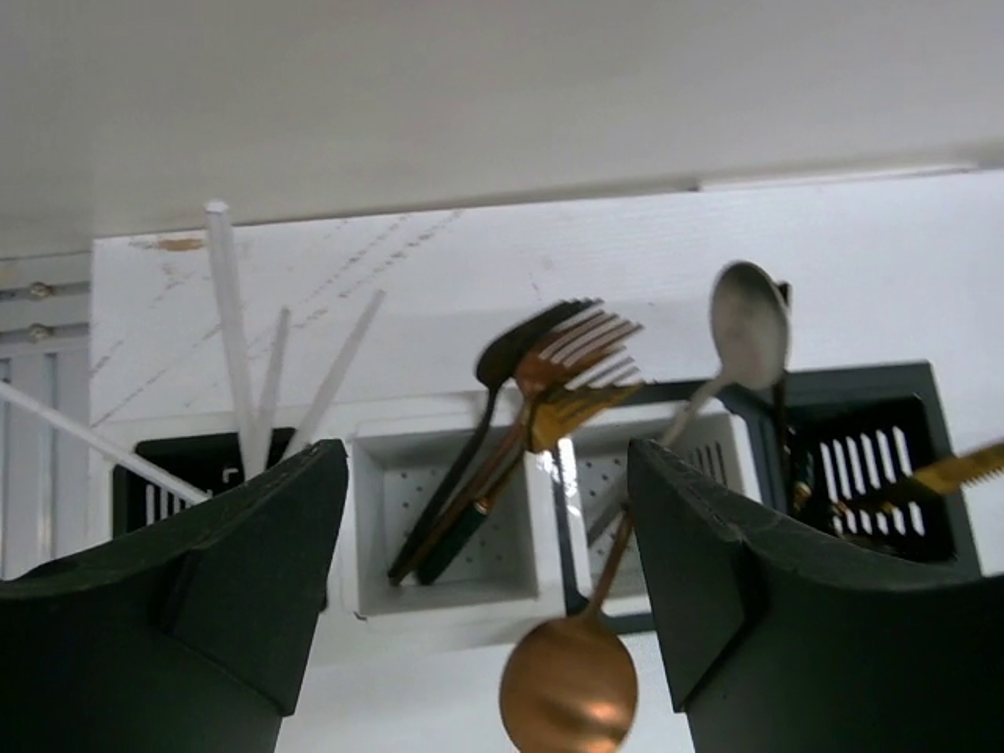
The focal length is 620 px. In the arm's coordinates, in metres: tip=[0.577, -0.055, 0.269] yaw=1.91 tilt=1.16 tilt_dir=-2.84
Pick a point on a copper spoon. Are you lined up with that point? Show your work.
Copper spoon: pixel (568, 686)
Where the gripper would land if lowered straight down: (469, 502)
Gap right in the image ≈ 0.033 m
Gap up in the image ≈ -0.069 m
Image right, in the arm's axes = (cos(yaw), sin(yaw)) = (cos(1.91), sin(1.91)) = (-0.333, 0.943)
Image up, in the arm's axes = (-sin(yaw), cos(yaw)) = (-0.943, -0.333)
Move = gap right · image right + gap up · image up = 0.033 · (-0.333, 0.943) + (-0.069) · (-0.943, -0.333) = (0.054, 0.054) m
Target = tip + move = (0.577, -0.055) + (0.054, 0.054) = (0.631, -0.001) m
Length of the move = √(0.054² + 0.054²) = 0.076 m
Lined up (within 0.02 m)? 0.076 ≥ 0.02, so no
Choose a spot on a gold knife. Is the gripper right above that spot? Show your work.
Gold knife: pixel (940, 469)
Where the gripper would land if lowered straight down: (469, 502)
Gap right in the image ≈ 0.205 m
Gap up in the image ≈ 0.009 m
Image right, in the arm's axes = (cos(yaw), sin(yaw)) = (cos(1.91), sin(1.91)) = (-0.333, 0.943)
Image up, in the arm's axes = (-sin(yaw), cos(yaw)) = (-0.943, -0.333)
Move = gap right · image right + gap up · image up = 0.205 · (-0.333, 0.943) + 0.009 · (-0.943, -0.333) = (-0.077, 0.190) m
Target = tip + move = (0.577, -0.055) + (-0.077, 0.190) = (0.500, 0.135) m
Length of the move = √((-0.077)² + 0.190²) = 0.205 m
Lined up (within 0.02 m)? 0.205 ≥ 0.02, so no
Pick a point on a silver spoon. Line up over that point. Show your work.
Silver spoon: pixel (747, 322)
Where the gripper would land if lowered straight down: (469, 502)
Gap right in the image ≈ 0.103 m
Gap up in the image ≈ 0.059 m
Image right, in the arm's axes = (cos(yaw), sin(yaw)) = (cos(1.91), sin(1.91)) = (-0.333, 0.943)
Image up, in the arm's axes = (-sin(yaw), cos(yaw)) = (-0.943, -0.333)
Move = gap right · image right + gap up · image up = 0.103 · (-0.333, 0.943) + 0.059 · (-0.943, -0.333) = (-0.090, 0.077) m
Target = tip + move = (0.577, -0.055) + (-0.090, 0.077) = (0.487, 0.022) m
Length of the move = √((-0.090)² + 0.077²) = 0.118 m
Lined up before moving (within 0.02 m)? 0.118 ≥ 0.02, so no
